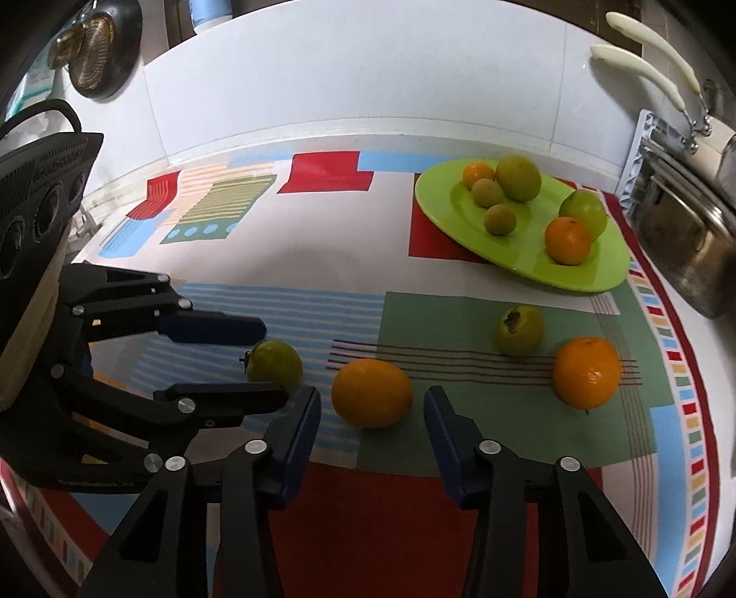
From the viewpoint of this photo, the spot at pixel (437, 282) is 7 inches away.
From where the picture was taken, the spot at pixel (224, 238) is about 9 inches away.
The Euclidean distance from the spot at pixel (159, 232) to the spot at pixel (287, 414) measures 13 inches.
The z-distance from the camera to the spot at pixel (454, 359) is 6 inches.
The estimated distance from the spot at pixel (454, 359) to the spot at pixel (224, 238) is 9 inches.
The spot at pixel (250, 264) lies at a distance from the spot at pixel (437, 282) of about 6 inches.
